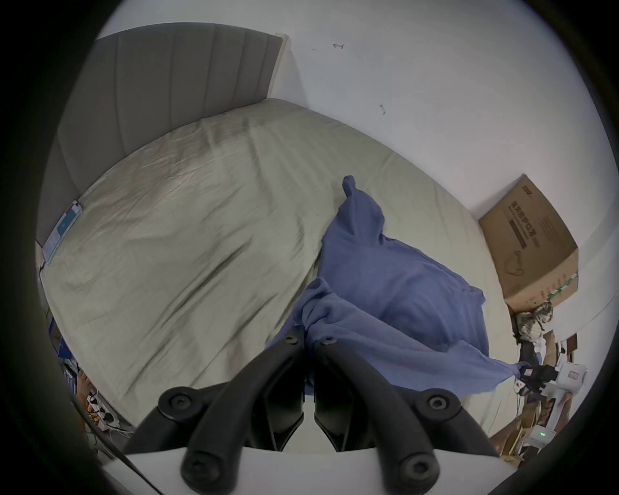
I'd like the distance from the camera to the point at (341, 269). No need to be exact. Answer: Roughly 28 centimetres
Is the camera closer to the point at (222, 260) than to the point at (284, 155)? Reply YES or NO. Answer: YES
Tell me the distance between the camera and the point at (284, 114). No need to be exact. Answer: Roughly 62 centimetres
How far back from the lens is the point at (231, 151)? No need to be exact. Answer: Roughly 37 centimetres
